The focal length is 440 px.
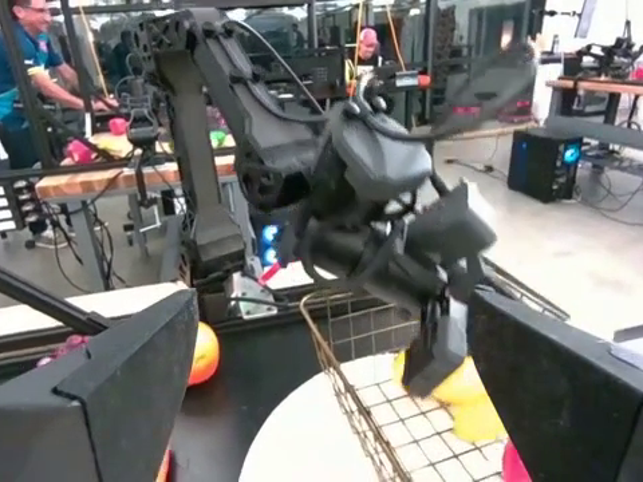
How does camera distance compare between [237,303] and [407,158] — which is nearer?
[407,158]

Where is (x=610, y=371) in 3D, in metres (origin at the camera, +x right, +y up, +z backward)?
(0.043, -0.019, -0.066)

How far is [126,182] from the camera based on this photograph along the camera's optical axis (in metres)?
1.470

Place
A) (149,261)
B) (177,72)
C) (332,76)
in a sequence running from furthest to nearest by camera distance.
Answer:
(332,76)
(149,261)
(177,72)

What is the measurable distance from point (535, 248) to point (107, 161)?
2265 millimetres

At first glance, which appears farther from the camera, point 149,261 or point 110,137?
point 149,261

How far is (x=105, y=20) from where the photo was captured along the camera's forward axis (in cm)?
314.0

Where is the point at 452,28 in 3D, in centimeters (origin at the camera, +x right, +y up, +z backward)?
(139.8, 228.1, -469.7)

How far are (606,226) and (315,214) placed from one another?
3.004 m

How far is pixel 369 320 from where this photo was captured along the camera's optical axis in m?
0.626

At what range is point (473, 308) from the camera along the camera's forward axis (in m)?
0.104

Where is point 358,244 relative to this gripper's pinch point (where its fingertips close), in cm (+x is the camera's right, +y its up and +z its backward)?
(2.2, 1.5, -21.8)

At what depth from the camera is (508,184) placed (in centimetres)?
347.9

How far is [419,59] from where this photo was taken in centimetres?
459.3

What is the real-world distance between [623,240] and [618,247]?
0.104 m

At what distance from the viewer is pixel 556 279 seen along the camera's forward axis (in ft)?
7.318

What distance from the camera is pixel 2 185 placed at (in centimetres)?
144.5

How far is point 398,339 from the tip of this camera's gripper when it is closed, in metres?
0.494

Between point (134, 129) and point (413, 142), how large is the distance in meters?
1.194

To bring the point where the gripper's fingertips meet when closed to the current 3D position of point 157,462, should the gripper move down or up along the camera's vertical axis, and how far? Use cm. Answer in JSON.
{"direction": "down", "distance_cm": 2.6}

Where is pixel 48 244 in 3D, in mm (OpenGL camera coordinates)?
(-1831, -23, -2818)

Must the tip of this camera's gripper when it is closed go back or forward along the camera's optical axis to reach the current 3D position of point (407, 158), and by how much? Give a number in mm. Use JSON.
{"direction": "forward", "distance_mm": 168}

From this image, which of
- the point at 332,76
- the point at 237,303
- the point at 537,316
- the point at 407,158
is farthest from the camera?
the point at 332,76

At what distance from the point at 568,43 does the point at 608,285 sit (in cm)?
231.6

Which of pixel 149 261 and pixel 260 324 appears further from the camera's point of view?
pixel 149 261

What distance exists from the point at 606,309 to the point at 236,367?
1.984m

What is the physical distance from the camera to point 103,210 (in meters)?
2.747
